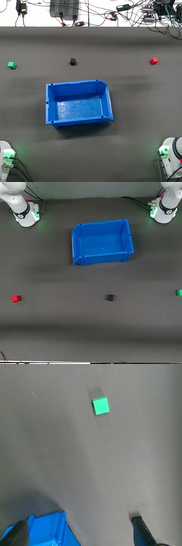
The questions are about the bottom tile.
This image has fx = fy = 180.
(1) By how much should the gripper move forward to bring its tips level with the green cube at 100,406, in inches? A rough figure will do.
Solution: 13
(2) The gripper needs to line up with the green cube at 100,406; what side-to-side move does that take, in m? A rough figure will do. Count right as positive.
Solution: 0.03
